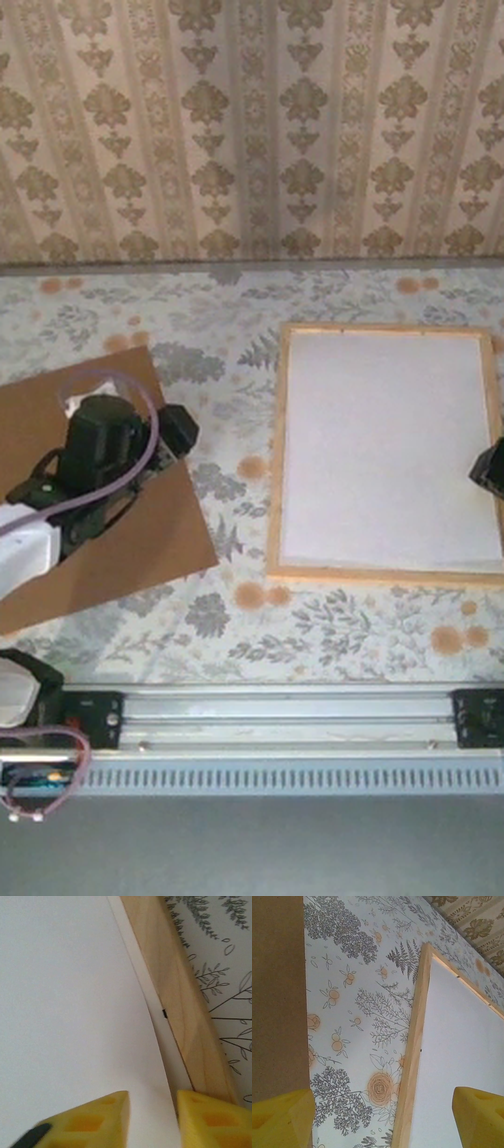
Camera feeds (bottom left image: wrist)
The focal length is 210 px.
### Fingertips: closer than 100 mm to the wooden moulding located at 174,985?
yes

